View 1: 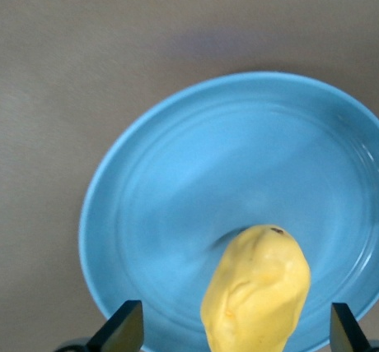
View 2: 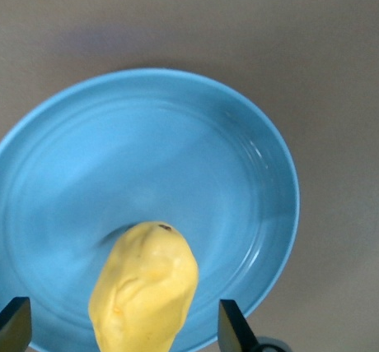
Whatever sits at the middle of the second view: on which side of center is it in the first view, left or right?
right
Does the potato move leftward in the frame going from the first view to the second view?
yes
